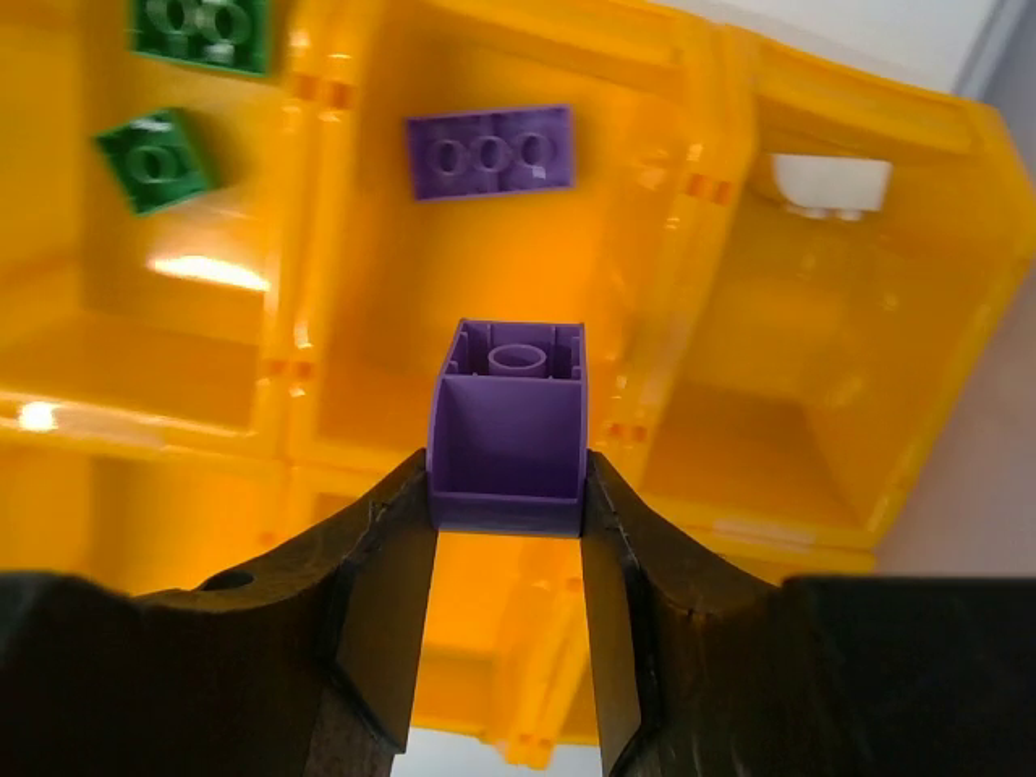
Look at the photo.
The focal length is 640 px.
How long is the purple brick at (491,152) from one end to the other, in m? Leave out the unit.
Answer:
0.063
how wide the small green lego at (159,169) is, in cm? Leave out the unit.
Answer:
3.2
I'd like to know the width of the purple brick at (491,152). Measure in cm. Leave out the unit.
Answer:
2.9
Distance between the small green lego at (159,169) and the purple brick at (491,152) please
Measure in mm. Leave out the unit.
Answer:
125
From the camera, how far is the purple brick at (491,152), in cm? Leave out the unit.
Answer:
24.4
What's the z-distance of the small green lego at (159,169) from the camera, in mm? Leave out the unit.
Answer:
237
